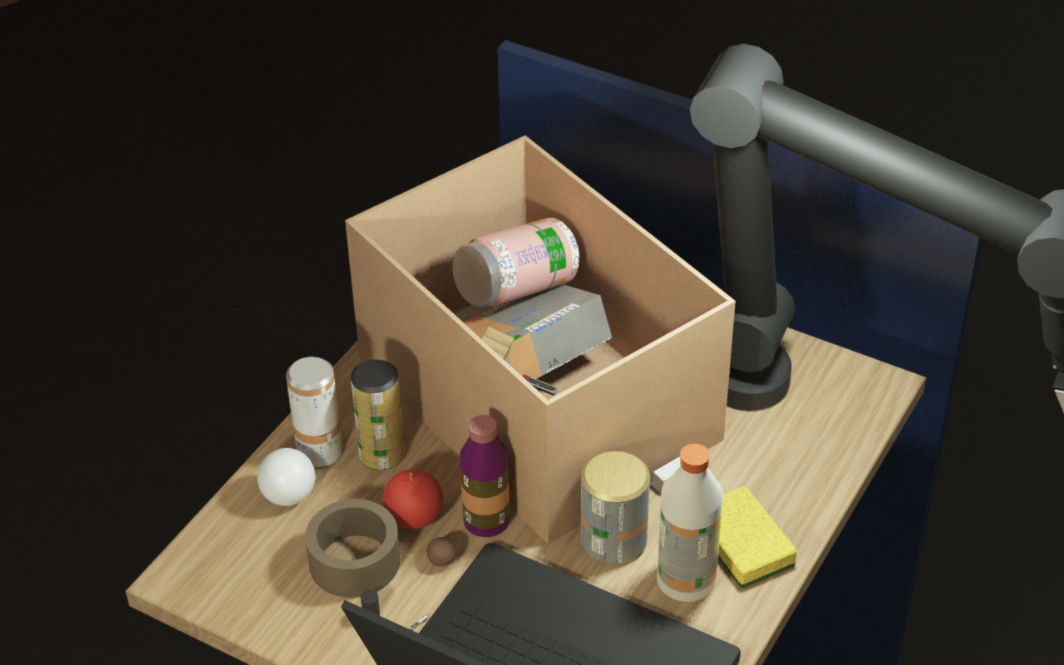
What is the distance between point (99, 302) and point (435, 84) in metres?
0.968

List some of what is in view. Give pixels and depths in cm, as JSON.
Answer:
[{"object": "can", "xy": [377, 414], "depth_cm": 211.4}, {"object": "ball", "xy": [286, 476], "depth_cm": 209.9}]

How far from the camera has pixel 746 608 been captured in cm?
202.8

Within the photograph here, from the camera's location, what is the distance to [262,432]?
11.368 ft

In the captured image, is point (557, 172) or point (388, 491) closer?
point (388, 491)

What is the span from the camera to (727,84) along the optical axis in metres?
1.960

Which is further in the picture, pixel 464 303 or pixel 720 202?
pixel 464 303

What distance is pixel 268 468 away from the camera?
6.908 ft

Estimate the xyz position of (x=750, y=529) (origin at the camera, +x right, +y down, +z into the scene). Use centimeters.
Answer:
(24.0, 21.6, 207.3)

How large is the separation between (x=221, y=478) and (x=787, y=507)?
1.512 meters

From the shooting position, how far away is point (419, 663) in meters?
1.831

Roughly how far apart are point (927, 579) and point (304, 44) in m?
2.006

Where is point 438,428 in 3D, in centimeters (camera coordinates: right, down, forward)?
(-11.0, 11.3, 221.0)

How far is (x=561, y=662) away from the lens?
1.962 m

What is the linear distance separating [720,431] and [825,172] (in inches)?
13.82

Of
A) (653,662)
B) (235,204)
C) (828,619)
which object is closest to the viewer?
(653,662)

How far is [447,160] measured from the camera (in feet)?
13.296

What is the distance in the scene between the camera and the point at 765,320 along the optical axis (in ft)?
7.122
